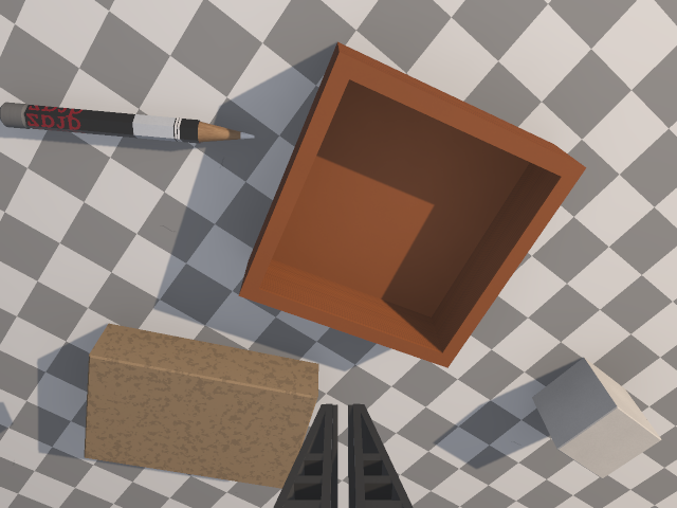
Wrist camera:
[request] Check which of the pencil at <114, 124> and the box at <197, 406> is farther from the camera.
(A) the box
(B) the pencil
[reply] (A)
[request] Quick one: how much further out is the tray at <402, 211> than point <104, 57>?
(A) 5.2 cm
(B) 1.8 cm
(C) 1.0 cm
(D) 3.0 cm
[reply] (D)
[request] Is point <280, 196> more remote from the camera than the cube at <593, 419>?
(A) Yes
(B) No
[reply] (B)
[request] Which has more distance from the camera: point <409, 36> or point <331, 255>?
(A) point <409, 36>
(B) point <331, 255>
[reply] (B)
